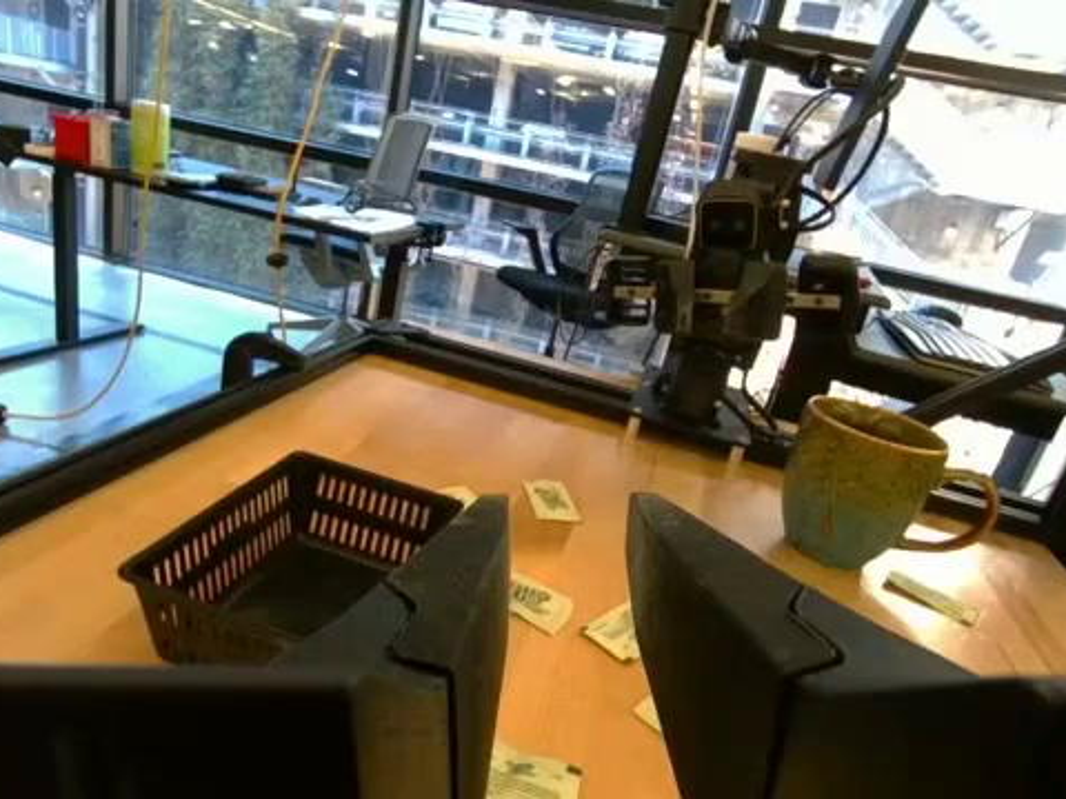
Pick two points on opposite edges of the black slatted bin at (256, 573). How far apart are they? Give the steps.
Real span ≈ 15.9 cm
Edge pixels: (153, 641), (396, 482)
Apparent span = √((396 - 153)² + (641 - 482)²) = 290 px
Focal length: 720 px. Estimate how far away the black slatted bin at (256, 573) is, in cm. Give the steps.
Depth = focal length × real span / apparent span = 720 × 15.9 / 290 = 39.5 cm
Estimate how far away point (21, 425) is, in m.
2.254
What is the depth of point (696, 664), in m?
0.081
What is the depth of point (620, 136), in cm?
317.1
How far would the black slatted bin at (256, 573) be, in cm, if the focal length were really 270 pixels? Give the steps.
Depth = focal length × real span / apparent span = 270 × 15.9 / 290 = 14.8 cm
